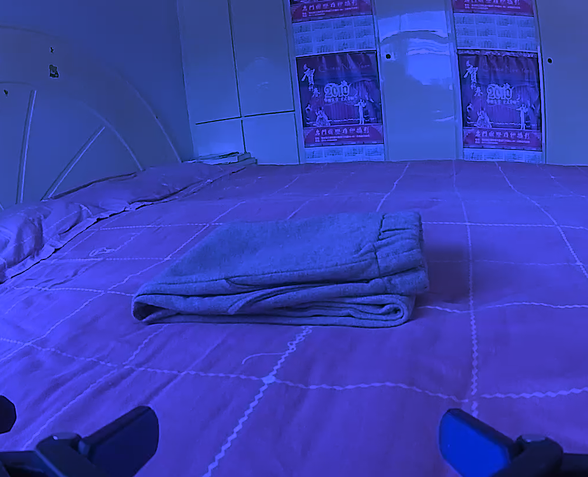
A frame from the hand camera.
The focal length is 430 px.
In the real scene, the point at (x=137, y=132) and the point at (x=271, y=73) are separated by 0.71 m, point to point.
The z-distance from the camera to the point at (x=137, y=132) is 1.75 m.
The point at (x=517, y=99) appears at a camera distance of 1.75 m.
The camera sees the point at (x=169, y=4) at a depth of 1.96 m.
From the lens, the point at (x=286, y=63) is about 2.00 m away.
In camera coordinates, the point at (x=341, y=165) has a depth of 1.49 m.
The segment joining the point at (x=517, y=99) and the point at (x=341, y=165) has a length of 0.97 m.
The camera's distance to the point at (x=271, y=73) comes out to 2.04 m.
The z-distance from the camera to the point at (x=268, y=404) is 0.30 m.
